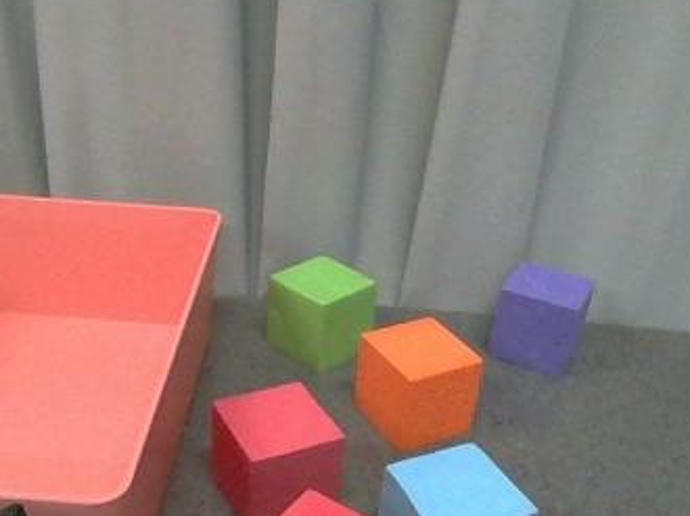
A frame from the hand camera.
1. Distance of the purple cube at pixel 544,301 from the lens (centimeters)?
63.2
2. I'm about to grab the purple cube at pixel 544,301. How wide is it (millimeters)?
64
